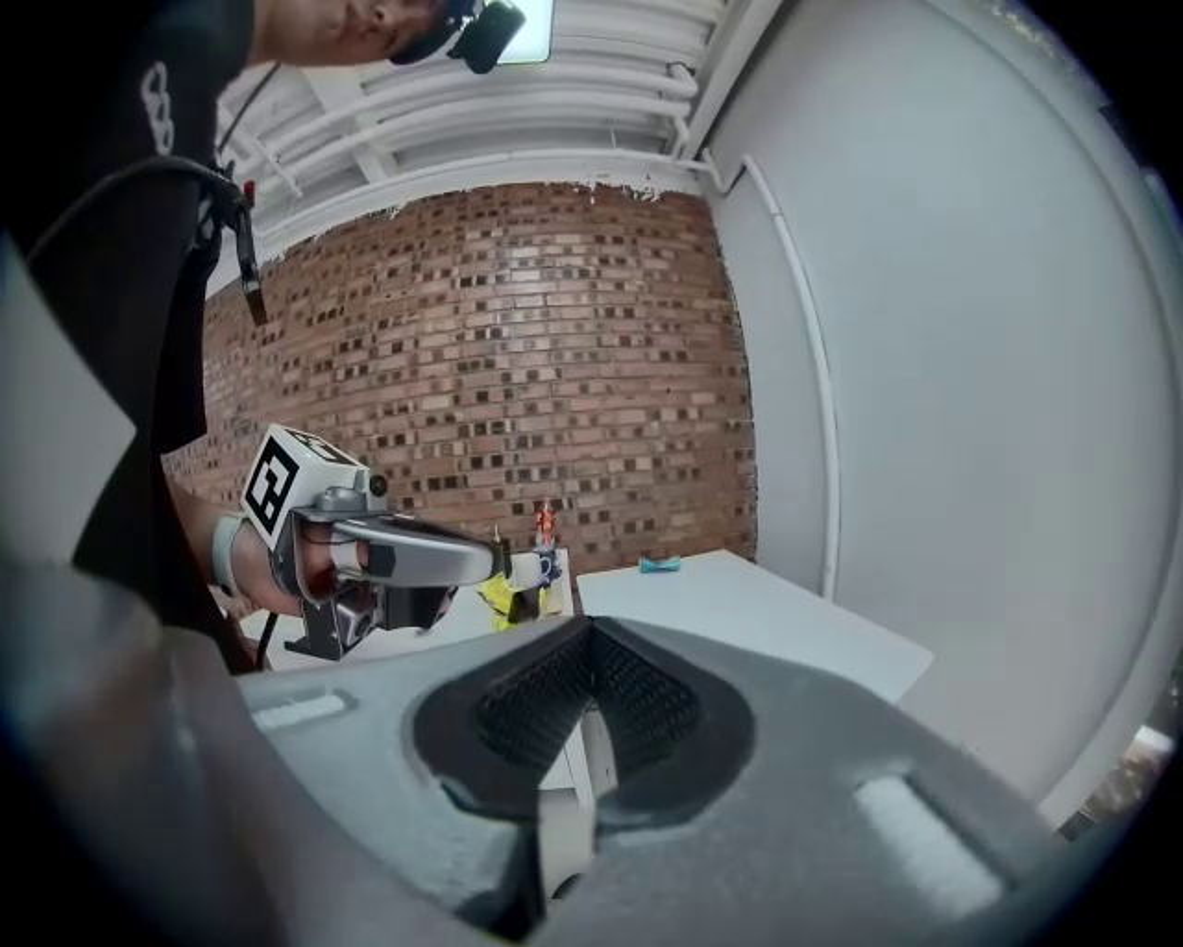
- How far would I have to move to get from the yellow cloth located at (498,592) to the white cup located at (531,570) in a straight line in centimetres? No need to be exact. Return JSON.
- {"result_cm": 14}
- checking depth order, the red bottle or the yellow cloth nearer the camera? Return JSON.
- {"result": "yellow cloth"}
